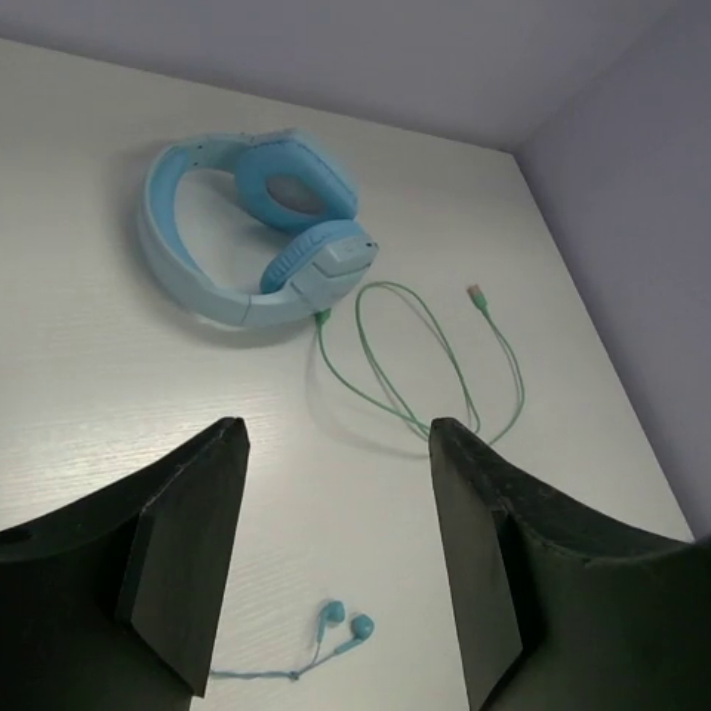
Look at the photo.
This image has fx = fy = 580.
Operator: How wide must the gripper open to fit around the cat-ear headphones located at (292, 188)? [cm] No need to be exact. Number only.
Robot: 20
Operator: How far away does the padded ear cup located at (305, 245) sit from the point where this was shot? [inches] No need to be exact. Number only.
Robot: 19
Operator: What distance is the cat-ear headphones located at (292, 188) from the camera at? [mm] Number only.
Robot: 532
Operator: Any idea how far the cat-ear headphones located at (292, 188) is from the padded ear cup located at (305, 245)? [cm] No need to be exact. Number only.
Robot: 9
